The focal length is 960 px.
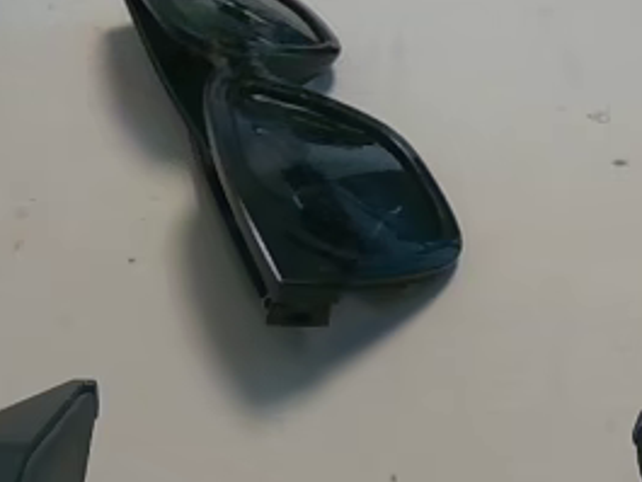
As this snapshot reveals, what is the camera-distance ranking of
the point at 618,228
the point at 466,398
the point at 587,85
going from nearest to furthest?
1. the point at 466,398
2. the point at 618,228
3. the point at 587,85

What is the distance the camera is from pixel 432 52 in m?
0.26

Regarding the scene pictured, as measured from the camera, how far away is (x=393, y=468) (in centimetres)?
16.4

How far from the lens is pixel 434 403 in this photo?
0.17m

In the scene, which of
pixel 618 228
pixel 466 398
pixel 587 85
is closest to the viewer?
pixel 466 398

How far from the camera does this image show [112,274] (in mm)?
200

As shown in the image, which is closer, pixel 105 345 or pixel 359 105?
pixel 105 345

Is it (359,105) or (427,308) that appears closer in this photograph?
(427,308)

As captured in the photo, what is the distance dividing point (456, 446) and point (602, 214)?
0.07m

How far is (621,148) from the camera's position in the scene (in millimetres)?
230

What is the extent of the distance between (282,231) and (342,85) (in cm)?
8.4

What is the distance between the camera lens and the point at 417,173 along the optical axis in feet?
0.69

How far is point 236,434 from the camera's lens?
16.9cm

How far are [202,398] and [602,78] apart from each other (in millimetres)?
139

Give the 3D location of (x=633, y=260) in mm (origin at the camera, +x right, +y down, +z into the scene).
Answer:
(65, 4, 203)

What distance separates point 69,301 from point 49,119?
6.6 cm

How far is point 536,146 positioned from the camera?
0.760 feet

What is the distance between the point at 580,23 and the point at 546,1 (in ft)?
0.05

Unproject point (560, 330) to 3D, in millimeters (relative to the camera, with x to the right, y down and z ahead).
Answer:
(47, 18, 188)

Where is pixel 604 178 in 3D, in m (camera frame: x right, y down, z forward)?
(0.064, -0.014, 0.223)

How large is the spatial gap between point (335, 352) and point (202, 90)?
0.08 metres

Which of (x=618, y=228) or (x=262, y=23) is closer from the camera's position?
(x=618, y=228)

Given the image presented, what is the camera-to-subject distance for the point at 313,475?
162 millimetres
